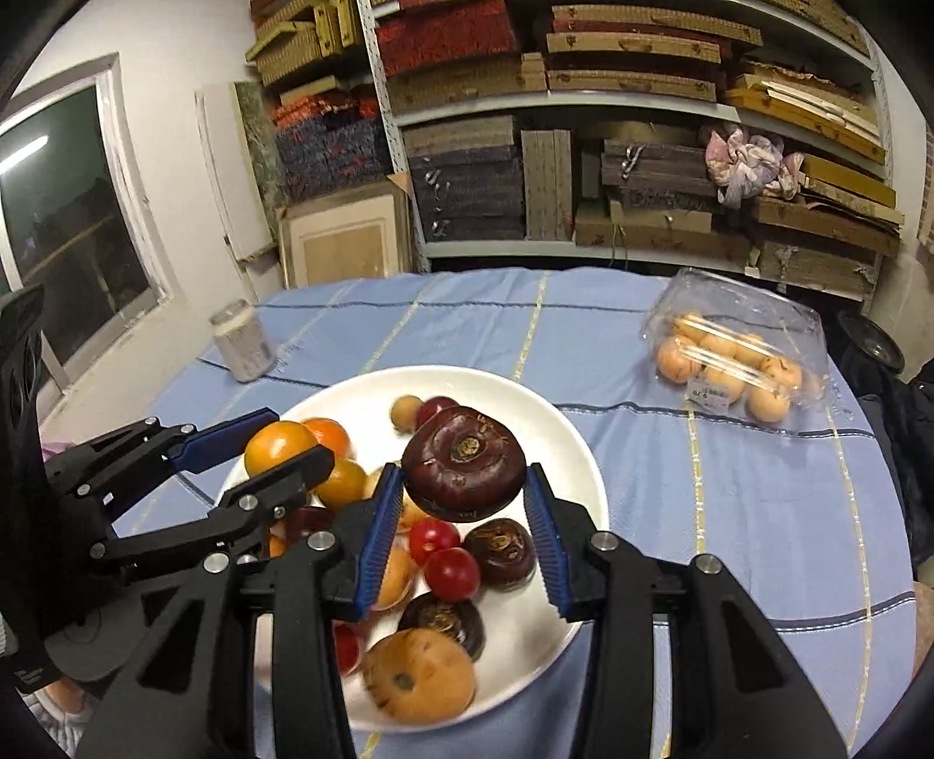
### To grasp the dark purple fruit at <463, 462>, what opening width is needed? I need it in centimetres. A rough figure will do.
4cm

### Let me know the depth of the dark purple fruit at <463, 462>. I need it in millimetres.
116mm

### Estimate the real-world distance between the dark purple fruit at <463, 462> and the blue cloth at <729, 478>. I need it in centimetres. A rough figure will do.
21cm

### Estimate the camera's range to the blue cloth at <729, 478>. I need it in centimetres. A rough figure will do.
20cm

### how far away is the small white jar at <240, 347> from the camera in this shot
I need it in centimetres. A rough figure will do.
37cm

